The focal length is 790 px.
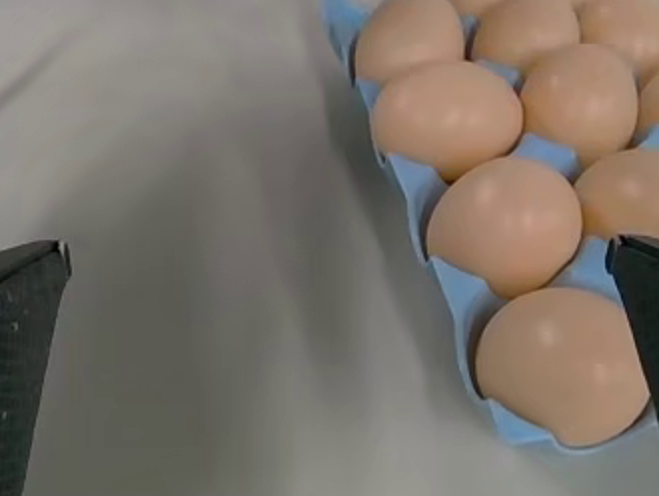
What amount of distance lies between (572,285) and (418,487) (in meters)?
0.072

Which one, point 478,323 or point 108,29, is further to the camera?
point 108,29

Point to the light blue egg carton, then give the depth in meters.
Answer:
(342,7), 0.343 meters

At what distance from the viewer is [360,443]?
0.723ft

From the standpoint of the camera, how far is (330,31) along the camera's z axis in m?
0.335

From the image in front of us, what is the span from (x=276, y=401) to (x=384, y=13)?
0.157 m

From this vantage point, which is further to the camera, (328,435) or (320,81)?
(320,81)

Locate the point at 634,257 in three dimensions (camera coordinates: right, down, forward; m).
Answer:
(0.039, 0.001, 0.101)

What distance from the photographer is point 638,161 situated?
0.809ft

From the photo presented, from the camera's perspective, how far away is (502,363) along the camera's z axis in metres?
0.210

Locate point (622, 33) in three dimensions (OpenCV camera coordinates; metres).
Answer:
(0.117, -0.086, 0.313)

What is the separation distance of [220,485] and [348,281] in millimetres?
84

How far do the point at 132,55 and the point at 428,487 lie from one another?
0.776 feet

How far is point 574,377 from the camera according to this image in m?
0.202

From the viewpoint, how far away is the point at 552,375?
203 mm

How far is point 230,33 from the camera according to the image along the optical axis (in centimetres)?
37.2

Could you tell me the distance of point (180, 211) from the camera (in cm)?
28.2

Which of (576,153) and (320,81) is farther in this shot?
(320,81)
